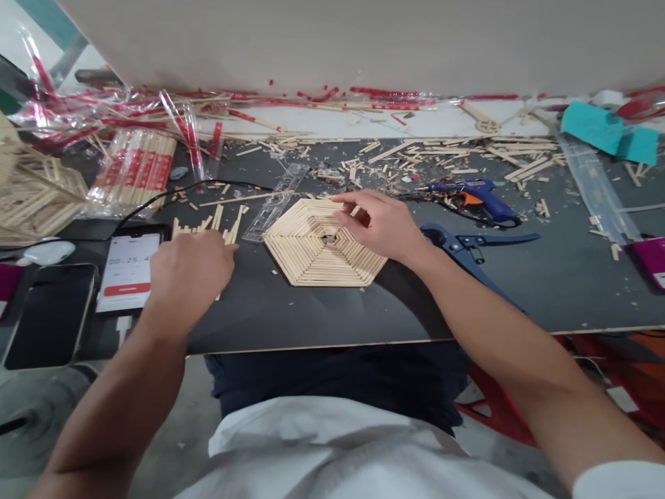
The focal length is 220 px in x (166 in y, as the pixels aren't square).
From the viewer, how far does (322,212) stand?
13.34 inches

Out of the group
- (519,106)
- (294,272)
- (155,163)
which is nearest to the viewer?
(294,272)

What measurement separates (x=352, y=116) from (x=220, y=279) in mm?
471

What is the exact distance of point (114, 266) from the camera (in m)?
0.267

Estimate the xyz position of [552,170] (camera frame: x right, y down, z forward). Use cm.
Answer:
(39.6, -19.0, 43.7)

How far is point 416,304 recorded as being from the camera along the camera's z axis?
12.01 inches

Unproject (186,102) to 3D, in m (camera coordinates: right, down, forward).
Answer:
(-0.250, -0.332, 0.360)

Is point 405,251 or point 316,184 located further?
point 316,184

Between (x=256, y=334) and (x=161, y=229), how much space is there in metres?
0.244

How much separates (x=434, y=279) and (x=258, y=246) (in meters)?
0.239

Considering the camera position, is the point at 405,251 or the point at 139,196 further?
the point at 139,196

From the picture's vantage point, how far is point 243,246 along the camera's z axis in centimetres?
31.6

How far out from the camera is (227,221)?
0.326m

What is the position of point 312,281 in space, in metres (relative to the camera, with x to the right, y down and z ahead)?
(-0.028, 0.058, 0.296)

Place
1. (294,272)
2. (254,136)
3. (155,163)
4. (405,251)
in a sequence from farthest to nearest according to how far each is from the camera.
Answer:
(254,136) > (155,163) > (294,272) > (405,251)

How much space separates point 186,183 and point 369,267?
0.339 meters

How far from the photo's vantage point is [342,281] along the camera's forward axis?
0.981ft

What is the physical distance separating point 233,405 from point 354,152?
610 millimetres

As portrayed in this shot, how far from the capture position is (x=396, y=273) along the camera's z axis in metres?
0.321

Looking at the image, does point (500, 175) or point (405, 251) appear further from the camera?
point (500, 175)

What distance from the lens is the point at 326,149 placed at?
40.9 centimetres

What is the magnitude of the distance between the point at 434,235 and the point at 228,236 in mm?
309

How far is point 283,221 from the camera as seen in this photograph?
0.327m
